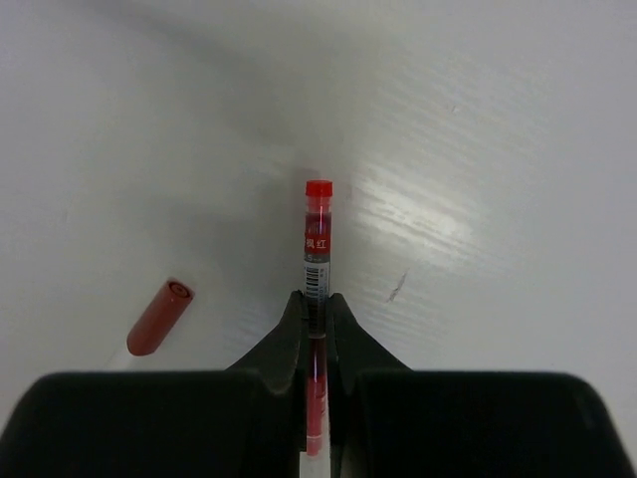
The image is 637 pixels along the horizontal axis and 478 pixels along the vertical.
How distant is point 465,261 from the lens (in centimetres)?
15.5

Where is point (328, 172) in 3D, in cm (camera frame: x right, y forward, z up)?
(0.1, 14.5, 2.6)

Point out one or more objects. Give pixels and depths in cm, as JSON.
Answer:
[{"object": "red pen", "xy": [318, 234], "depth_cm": 13.2}]

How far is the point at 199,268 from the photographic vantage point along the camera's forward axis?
0.151 meters

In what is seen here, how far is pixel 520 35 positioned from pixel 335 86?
0.067m

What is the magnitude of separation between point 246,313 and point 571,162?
13.9 centimetres

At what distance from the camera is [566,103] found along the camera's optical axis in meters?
0.142

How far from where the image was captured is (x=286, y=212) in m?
0.147

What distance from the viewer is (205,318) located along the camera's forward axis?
0.156 metres

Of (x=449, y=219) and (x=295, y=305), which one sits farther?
(x=449, y=219)

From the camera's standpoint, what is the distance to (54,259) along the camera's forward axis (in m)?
0.148

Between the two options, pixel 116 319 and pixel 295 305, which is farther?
pixel 116 319

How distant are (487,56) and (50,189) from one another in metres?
0.164

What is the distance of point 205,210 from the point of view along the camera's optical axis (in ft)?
0.479

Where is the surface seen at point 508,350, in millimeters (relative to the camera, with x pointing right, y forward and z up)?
(78, 166, -45)

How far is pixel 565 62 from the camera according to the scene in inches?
5.47

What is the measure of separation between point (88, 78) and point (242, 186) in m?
0.063

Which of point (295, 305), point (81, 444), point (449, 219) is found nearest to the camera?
point (81, 444)
